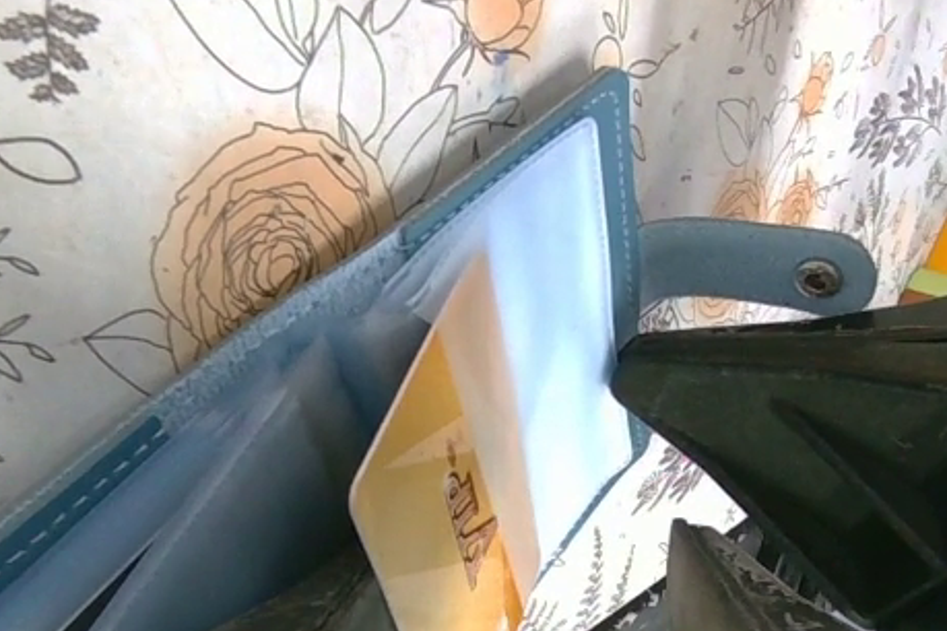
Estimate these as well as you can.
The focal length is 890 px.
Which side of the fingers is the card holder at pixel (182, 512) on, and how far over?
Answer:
left: 44 millimetres
